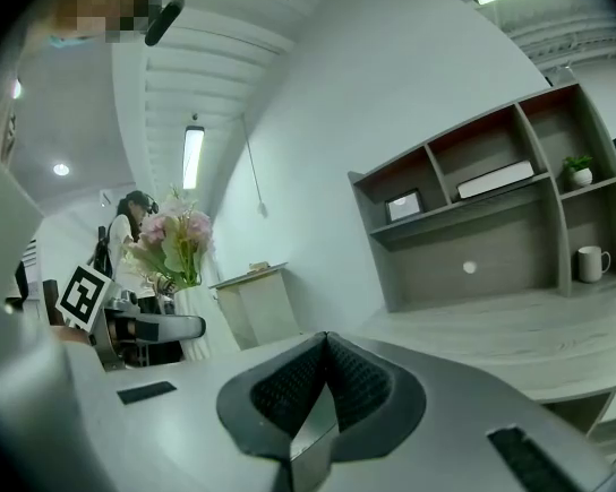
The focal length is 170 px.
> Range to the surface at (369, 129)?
It's 26.7 in away.
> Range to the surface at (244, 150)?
It's 71.7 in away.
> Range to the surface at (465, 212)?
It's 17.4 in away.
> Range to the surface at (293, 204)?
It's 48.7 in away.
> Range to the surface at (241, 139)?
It's 72.3 in away.
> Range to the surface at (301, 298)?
It's 54.8 in away.
